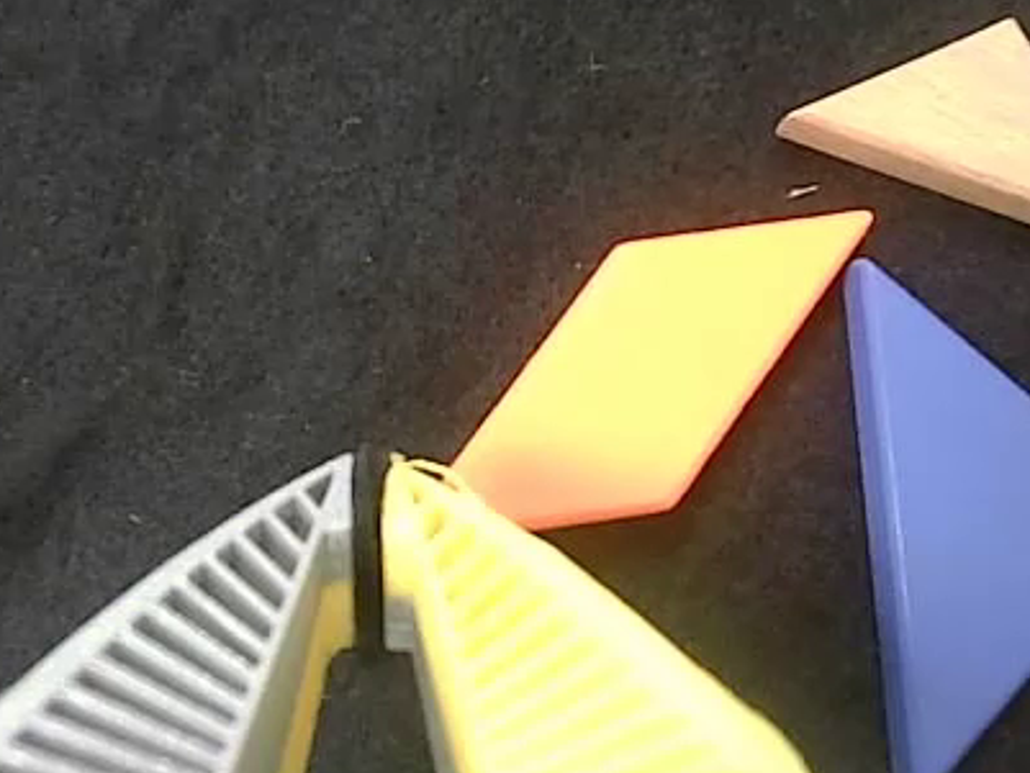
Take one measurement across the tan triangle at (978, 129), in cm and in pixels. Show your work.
Real span ≈ 2.5 cm
Edge pixels: (954, 200), (1016, 23)
Span in the image = √((1016 - 954)² + (200 - 23)²) = 188 px
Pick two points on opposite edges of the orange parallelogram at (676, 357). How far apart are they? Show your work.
Real span ≈ 2.5 cm
Edge pixels: (583, 288), (744, 407)
Span in the image = √((744 - 583)² + (407 - 288)²) = 200 px
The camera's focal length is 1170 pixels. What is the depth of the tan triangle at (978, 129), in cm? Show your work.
Depth = focal length · real span / span in the image = 1170 · 2.5 / 188 = 15.6 cm
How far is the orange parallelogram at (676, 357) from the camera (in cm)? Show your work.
Depth = focal length · real span / span in the image = 1170 · 2.5 / 200 = 14.6 cm
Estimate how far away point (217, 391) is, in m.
0.159
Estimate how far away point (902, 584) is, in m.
0.141
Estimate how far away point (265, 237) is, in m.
0.164
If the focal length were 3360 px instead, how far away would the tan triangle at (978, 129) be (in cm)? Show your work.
Depth = focal length · real span / span in the image = 3360 · 2.5 / 188 = 44.7 cm
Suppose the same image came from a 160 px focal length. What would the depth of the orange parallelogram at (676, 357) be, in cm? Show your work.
Depth = focal length · real span / span in the image = 160 · 2.5 / 200 = 2.0 cm
